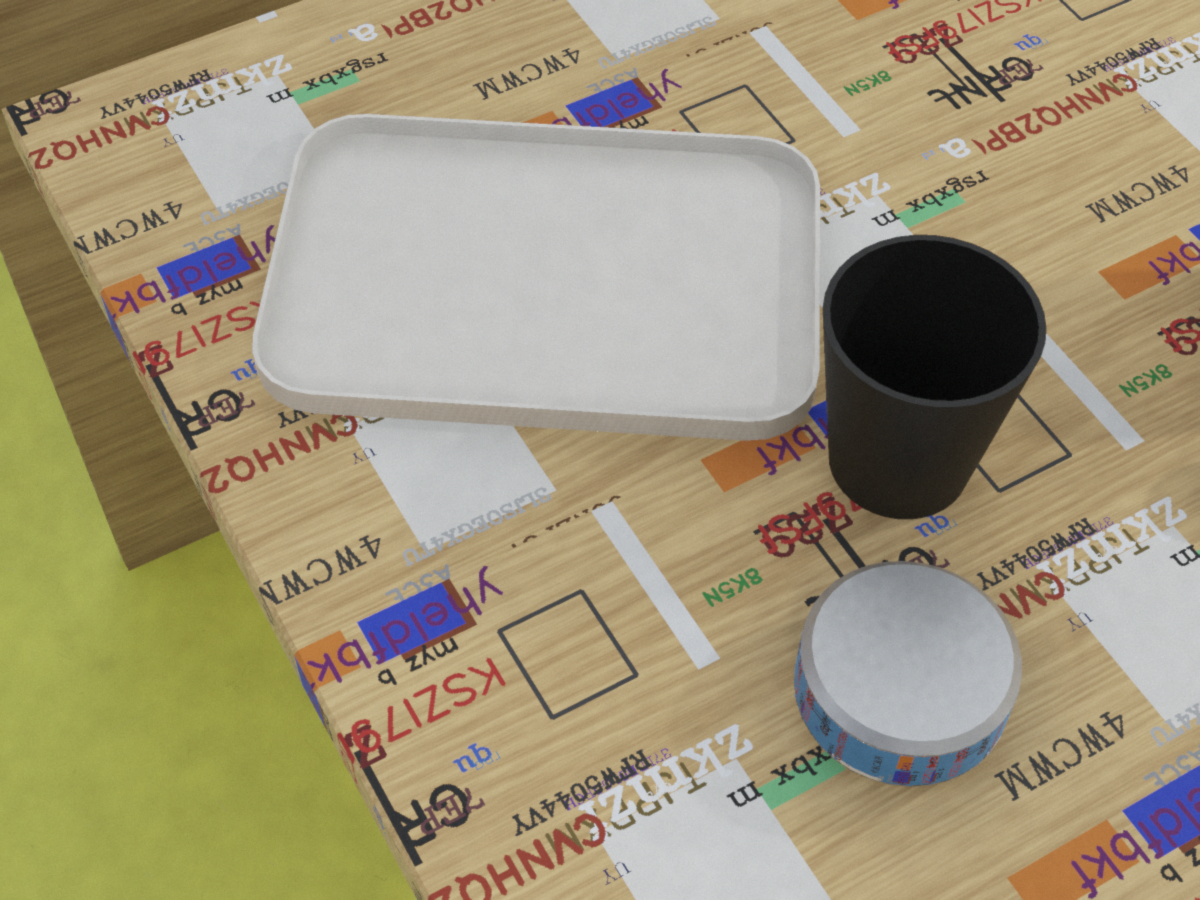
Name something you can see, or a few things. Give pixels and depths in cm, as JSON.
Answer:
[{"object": "tray", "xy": [545, 278], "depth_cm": 84.2}, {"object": "can", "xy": [906, 673], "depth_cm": 68.7}]

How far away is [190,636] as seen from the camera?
1603 mm

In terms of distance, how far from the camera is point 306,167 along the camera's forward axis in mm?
882

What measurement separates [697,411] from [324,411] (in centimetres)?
16.5

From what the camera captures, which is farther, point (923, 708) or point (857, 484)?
point (857, 484)

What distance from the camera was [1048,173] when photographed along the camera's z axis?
34.92 inches

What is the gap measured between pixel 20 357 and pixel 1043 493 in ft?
4.153

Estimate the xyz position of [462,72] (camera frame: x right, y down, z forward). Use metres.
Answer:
(-0.070, -0.193, 0.925)

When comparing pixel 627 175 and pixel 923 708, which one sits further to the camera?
pixel 627 175

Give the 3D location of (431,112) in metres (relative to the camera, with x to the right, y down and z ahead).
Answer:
(-0.085, -0.170, 0.908)

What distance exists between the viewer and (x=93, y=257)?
851mm

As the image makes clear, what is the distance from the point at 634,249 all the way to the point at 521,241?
0.054 m

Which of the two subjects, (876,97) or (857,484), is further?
(876,97)

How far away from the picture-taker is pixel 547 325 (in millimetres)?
825

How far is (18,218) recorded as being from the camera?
1.271 meters

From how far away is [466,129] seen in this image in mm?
889

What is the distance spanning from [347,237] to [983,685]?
368mm

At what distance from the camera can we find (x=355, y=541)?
0.761 metres
